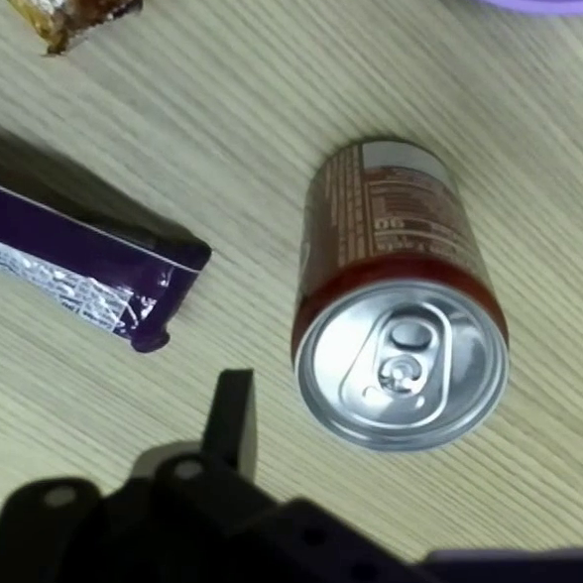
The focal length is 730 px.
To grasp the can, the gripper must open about 1.9 in.
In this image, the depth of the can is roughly 6.9 in.
